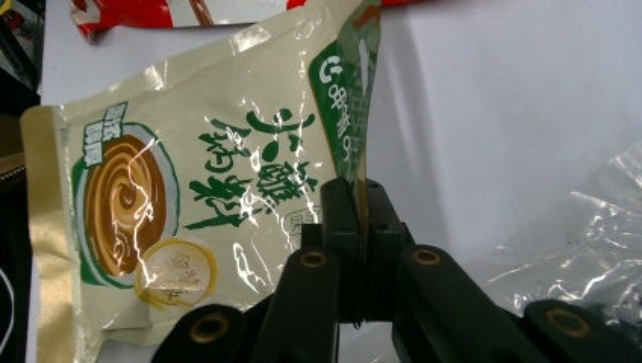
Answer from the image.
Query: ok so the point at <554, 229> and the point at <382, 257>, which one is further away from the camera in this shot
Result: point at <554, 229>
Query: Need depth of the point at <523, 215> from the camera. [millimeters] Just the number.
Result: 117
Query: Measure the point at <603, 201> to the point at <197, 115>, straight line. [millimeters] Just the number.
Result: 159
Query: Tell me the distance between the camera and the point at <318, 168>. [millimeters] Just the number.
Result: 136
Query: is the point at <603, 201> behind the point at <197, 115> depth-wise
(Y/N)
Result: N
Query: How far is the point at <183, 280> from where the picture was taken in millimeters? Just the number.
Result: 126
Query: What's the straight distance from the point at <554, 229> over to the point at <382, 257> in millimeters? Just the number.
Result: 77
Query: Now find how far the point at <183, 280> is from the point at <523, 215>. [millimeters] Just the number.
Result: 128
